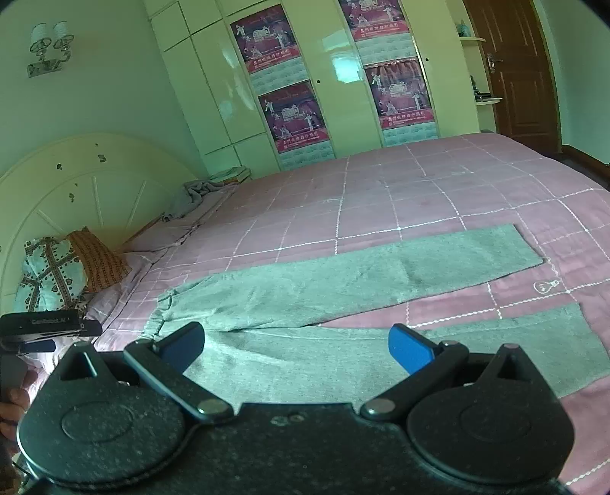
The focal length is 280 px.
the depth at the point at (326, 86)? Maybe 63.4 inches.
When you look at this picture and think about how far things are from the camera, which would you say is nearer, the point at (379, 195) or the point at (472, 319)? Should be the point at (472, 319).
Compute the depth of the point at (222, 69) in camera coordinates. The depth is 64.5 inches.
